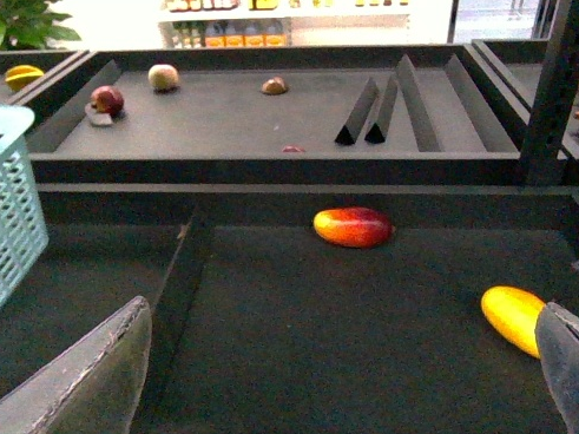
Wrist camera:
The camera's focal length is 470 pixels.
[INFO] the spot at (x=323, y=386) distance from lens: 55.6 centimetres
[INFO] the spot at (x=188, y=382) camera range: 56.8 centimetres
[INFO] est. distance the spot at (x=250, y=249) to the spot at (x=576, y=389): 68.7 centimetres
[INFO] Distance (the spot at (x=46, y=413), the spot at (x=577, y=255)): 80.2 centimetres
